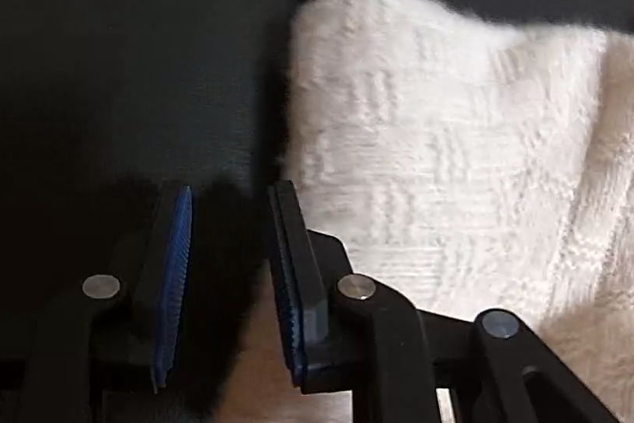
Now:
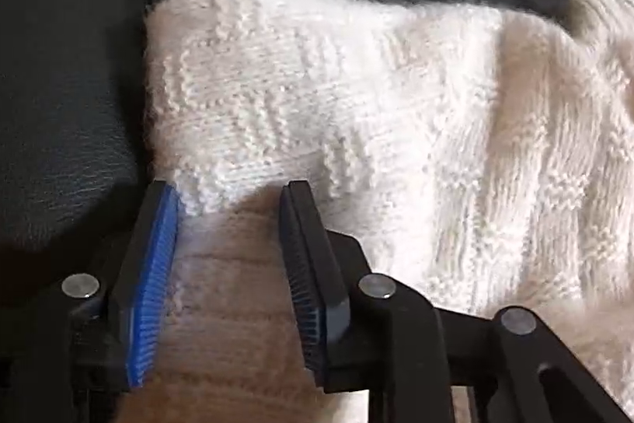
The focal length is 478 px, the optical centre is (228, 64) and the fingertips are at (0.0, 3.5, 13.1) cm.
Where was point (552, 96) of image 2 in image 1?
out of view
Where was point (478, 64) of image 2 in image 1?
[582, 83]
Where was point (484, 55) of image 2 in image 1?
[588, 74]
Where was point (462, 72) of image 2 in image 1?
[566, 89]
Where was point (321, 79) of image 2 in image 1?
[435, 86]
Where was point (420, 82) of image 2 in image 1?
[527, 95]
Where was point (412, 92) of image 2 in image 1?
[519, 103]
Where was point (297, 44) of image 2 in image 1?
[416, 48]
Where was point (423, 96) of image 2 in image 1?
[529, 107]
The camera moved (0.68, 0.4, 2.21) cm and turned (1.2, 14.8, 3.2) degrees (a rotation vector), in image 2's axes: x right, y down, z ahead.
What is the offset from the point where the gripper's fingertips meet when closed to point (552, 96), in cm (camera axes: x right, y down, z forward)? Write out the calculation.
Match in image 1: out of view, so can't triangulate
Estimated depth ≈ 14.0 cm
Right of the camera ≈ 11.5 cm
Down from the camera ≈ 1.1 cm
Offset = (right, down, depth) - fingertips = (11.5, 1.1, 14.0) - (0.0, 3.5, 13.1) = (11.5, -2.4, 0.9) cm
Is that point where the fingertips would close? no
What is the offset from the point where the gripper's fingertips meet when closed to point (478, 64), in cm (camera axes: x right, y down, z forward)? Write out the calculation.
Match in image 1: (582, 83)
Lens distortion: too large to triangulate
Estimated depth ≈ 15.2 cm
Right of the camera ≈ 8.8 cm
Down from the camera ≈ 0.0 cm
Offset = (right, down, depth) - fingertips = (8.8, 0.0, 15.2) - (0.0, 3.5, 13.1) = (8.8, -3.5, 2.1) cm
Is that point where the fingertips would close? no
